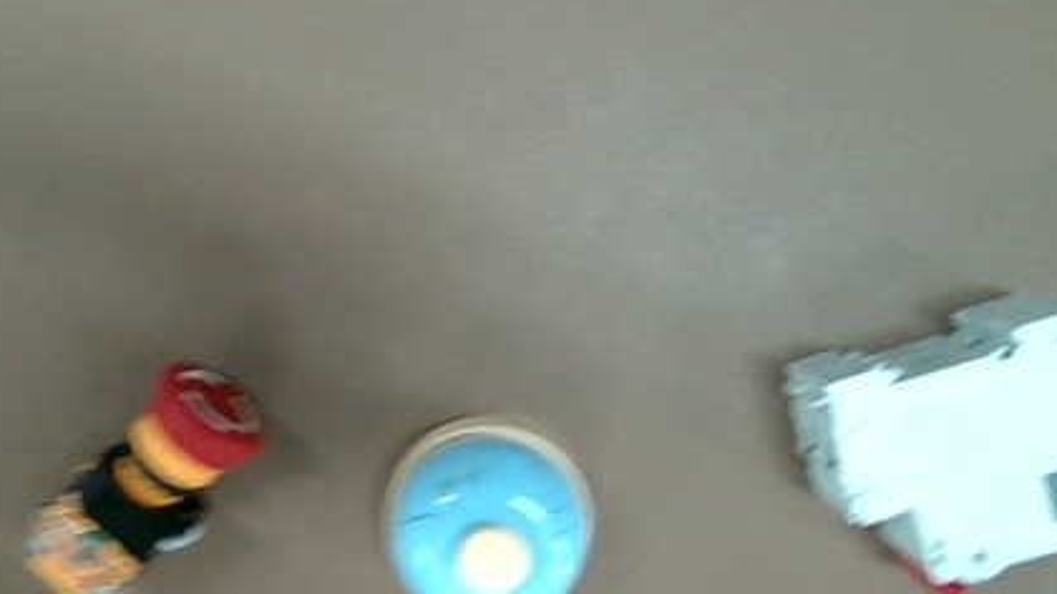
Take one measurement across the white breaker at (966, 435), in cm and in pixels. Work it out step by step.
Physical size ≈ 6.9 cm
Opposite edges: (936, 335), (1007, 568)
Apparent size = sqrt((1007 - 936)^2 + (568 - 335)^2) = 244 px
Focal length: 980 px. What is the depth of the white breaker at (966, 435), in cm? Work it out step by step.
Depth = focal length * physical size / apparent size = 980 * 6.9 / 244 = 27.7 cm
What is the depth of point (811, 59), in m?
0.291
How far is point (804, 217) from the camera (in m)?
0.297
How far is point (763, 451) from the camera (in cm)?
30.8
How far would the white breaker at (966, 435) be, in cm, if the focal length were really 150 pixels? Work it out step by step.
Depth = focal length * physical size / apparent size = 150 * 6.9 / 244 = 4.2 cm
